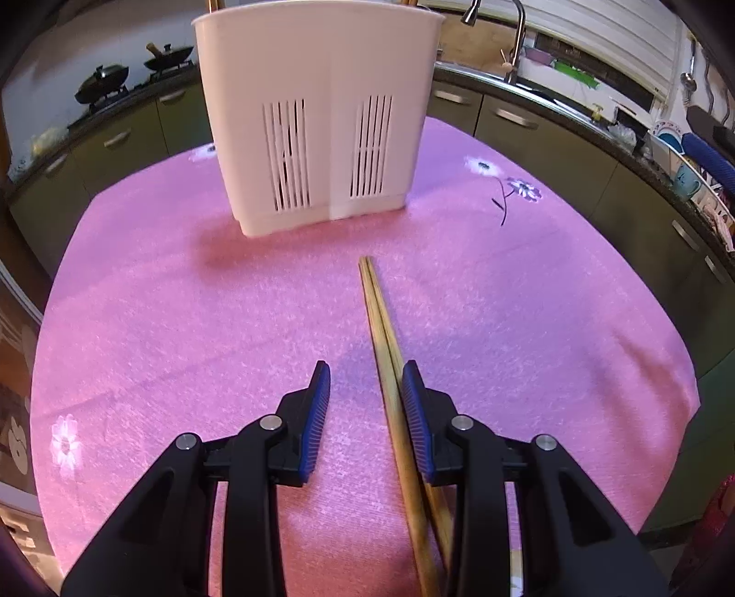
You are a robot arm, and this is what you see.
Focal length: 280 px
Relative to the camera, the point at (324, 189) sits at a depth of 18cm.
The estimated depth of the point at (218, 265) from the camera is 18cm.
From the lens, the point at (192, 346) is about 14cm away.
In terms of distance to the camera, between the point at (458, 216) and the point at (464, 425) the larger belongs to the point at (458, 216).
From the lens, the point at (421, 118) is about 16cm away.
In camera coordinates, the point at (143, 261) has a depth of 17cm.
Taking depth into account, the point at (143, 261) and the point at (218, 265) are 8cm apart.
